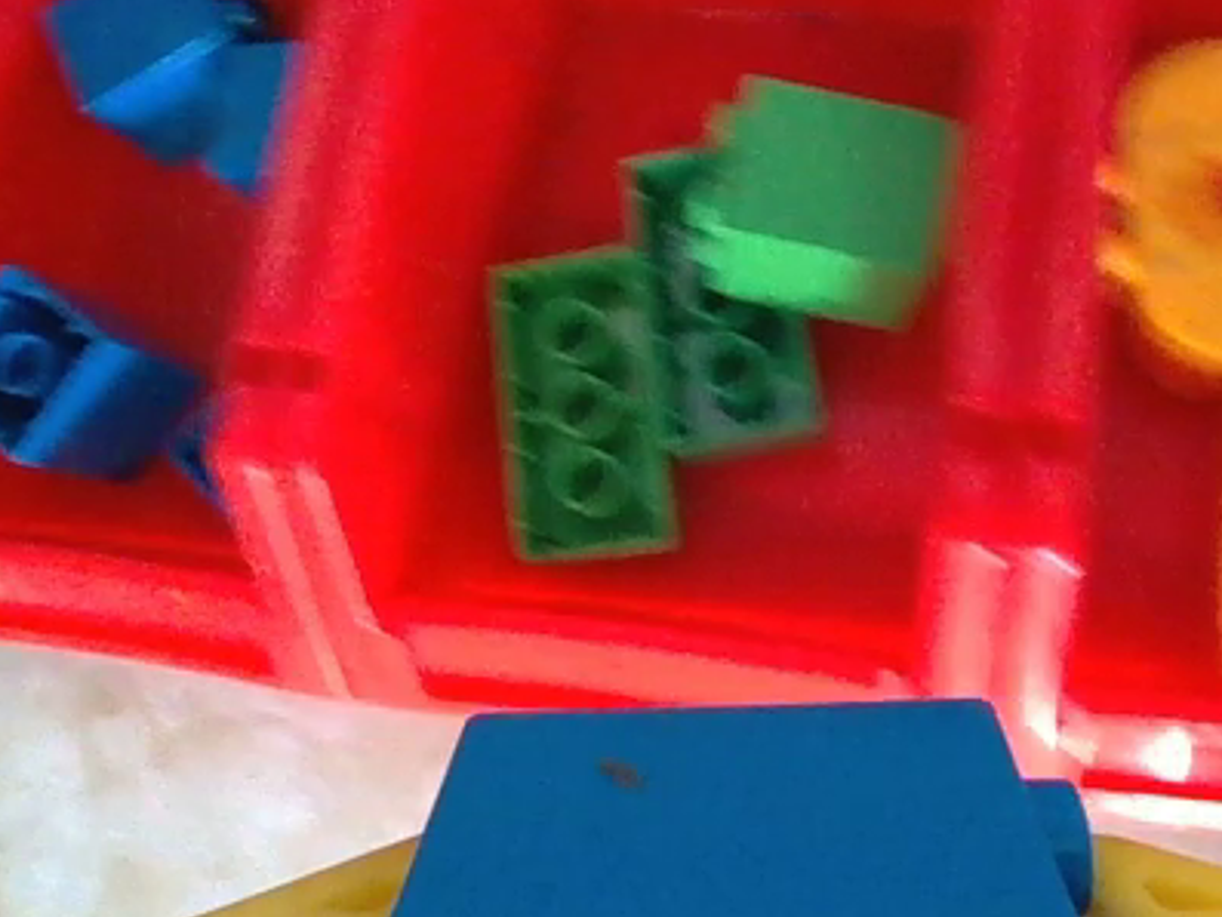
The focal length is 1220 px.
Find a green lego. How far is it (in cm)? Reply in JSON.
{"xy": [820, 223], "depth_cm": 21.6}
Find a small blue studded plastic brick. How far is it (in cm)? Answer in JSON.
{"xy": [63, 392], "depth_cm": 25.2}
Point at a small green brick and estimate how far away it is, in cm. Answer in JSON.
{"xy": [589, 478], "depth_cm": 25.2}
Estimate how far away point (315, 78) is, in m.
0.215
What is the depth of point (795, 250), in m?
0.217
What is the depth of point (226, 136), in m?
0.270
